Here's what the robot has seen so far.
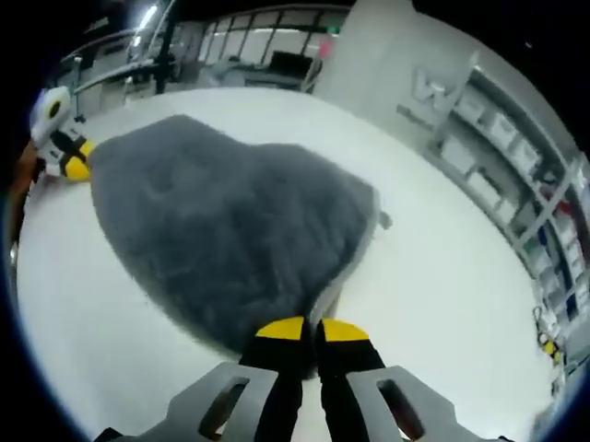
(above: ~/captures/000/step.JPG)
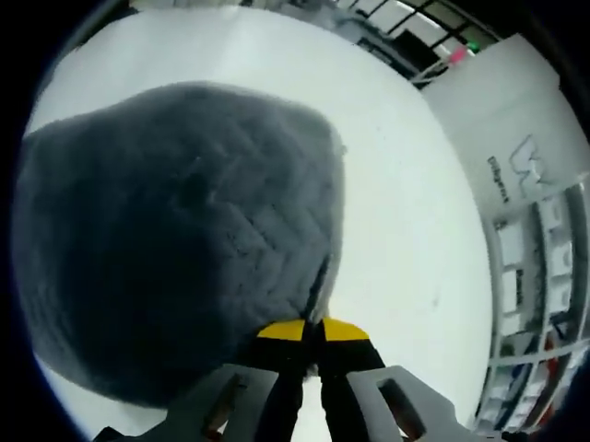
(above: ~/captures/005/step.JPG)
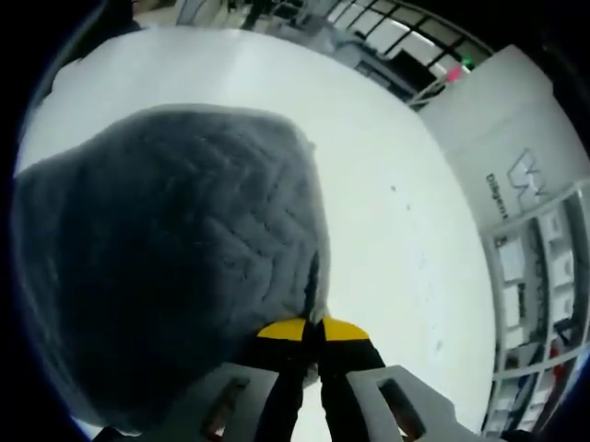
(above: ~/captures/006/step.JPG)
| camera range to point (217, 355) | 7.8 centimetres |
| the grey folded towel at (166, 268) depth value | 8.0 centimetres |
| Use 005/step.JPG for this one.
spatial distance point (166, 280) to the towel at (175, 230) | 2.6 centimetres |
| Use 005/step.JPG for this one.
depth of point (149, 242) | 7.5 centimetres |
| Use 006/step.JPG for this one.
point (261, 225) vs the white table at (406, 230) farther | the white table at (406, 230) |
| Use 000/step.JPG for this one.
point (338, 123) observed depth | 55.8 centimetres |
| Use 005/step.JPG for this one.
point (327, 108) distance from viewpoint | 19.7 centimetres |
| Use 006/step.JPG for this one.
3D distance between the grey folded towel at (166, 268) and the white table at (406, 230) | 24.5 centimetres |
